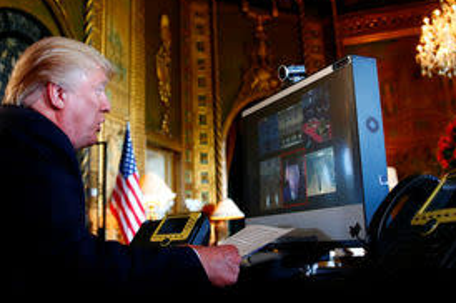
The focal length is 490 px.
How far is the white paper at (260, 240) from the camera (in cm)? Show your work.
Edges: (220, 243), (293, 229)
Physical size ~ 22.9 cm
Size in the image = sqrt((293 - 220)**2 + (243 - 229)**2) = 74 px
Depth = focal length * physical size / size in the image = 490 * 22.9 / 74 = 151.6 cm
